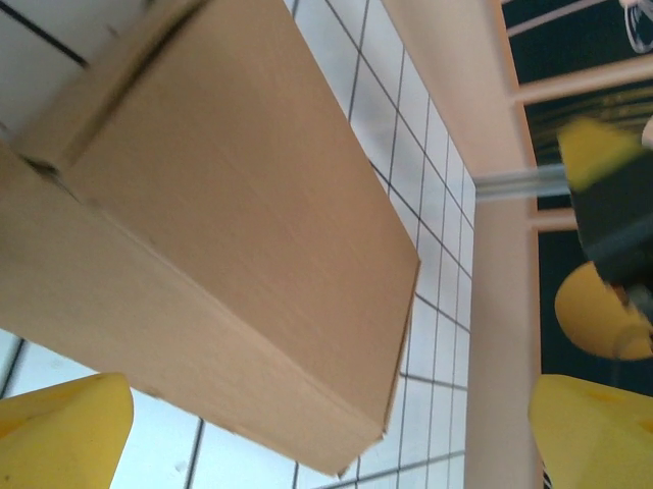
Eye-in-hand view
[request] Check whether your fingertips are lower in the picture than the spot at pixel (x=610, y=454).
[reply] no
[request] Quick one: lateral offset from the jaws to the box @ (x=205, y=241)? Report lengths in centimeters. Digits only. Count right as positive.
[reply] -5.1
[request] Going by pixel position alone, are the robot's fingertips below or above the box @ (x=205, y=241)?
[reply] below
